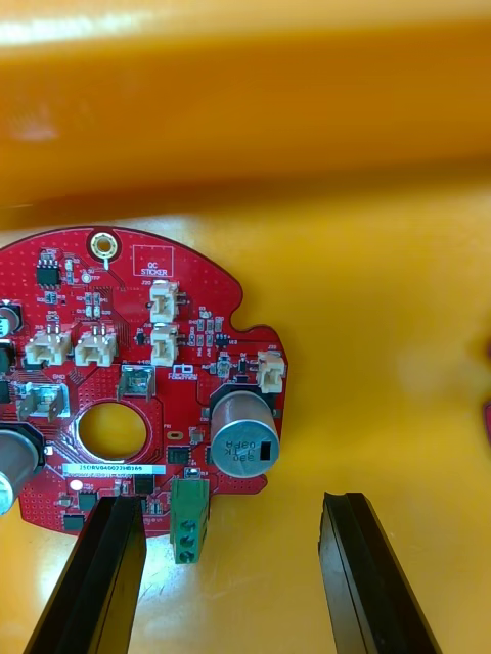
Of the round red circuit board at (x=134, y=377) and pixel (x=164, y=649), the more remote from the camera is pixel (x=164, y=649).
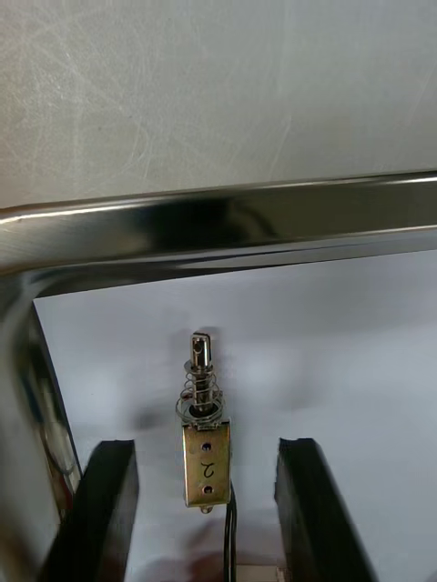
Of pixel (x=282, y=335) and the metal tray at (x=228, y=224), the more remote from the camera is pixel (x=282, y=335).
